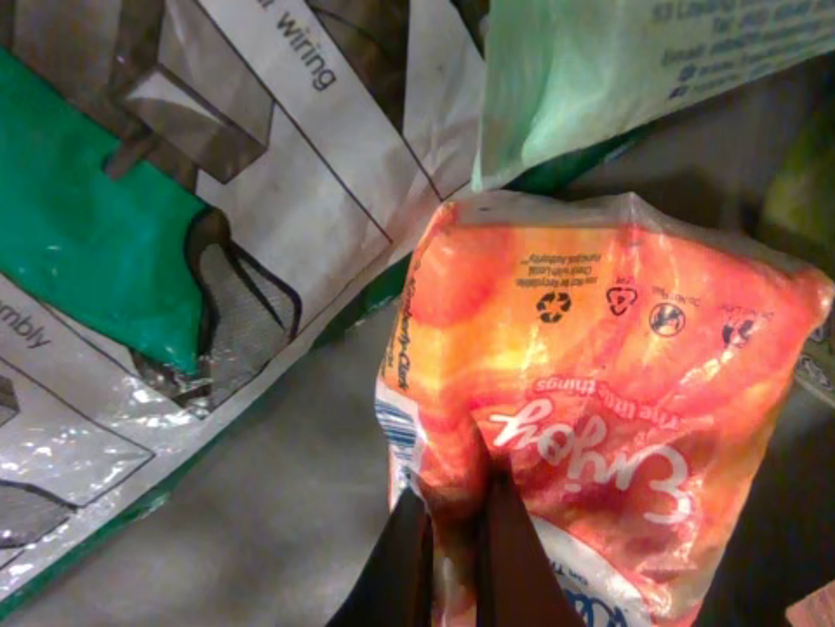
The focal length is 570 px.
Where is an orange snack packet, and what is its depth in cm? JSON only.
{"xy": [606, 324], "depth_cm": 7.6}
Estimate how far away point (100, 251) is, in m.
0.07
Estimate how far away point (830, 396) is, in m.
0.09
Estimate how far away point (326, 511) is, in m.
0.10
